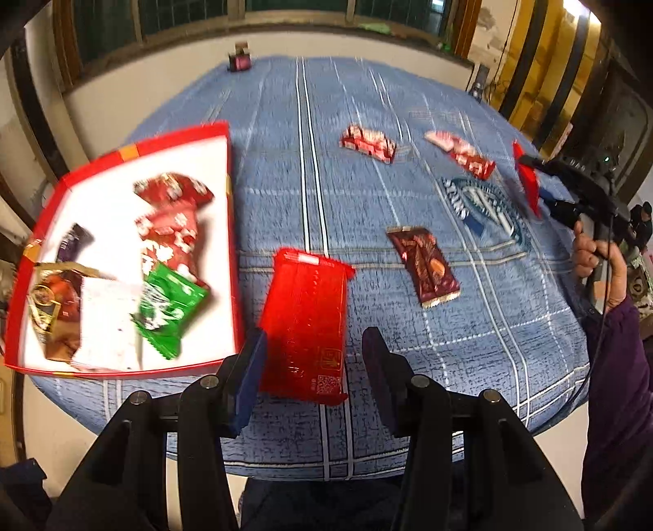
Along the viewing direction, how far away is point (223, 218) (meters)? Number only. 0.198
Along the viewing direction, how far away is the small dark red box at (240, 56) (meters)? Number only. 0.461
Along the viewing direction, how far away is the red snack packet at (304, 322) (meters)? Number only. 0.137
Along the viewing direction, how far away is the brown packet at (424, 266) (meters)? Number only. 0.193
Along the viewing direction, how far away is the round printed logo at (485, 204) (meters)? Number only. 0.259
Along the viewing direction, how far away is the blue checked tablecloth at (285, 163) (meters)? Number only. 0.261
